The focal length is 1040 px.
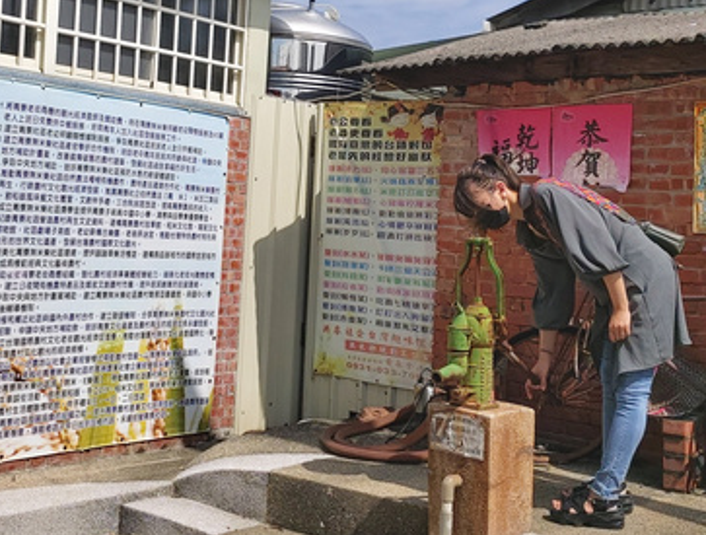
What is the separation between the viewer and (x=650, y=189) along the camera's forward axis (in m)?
6.48

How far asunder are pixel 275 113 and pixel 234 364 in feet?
6.30

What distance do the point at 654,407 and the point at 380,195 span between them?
2.63 m

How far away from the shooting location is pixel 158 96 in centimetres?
707

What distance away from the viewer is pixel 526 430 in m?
4.90

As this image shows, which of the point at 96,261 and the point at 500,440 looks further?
the point at 96,261

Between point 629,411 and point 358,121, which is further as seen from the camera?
point 358,121

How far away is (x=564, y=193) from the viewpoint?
16.7ft

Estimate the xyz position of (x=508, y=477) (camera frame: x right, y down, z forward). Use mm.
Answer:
(687, 924, 4775)

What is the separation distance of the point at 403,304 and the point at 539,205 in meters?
2.62

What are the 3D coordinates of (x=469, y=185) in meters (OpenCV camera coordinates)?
(0.57, -0.41, 5.16)

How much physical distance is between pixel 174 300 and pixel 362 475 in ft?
6.73

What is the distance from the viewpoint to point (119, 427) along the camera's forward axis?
7.04m

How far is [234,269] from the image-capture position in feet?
25.3

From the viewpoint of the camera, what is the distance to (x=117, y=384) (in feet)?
23.0

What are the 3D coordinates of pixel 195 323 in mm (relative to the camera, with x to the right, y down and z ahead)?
(-1131, 395, 7464)

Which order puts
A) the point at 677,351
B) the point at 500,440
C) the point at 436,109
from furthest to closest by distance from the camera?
the point at 436,109, the point at 677,351, the point at 500,440

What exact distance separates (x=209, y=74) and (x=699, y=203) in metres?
3.52

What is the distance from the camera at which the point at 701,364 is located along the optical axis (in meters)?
6.27

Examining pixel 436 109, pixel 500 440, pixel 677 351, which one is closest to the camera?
pixel 500 440

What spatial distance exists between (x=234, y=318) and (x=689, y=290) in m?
3.23

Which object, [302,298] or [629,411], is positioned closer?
[629,411]

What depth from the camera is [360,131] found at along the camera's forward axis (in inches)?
312
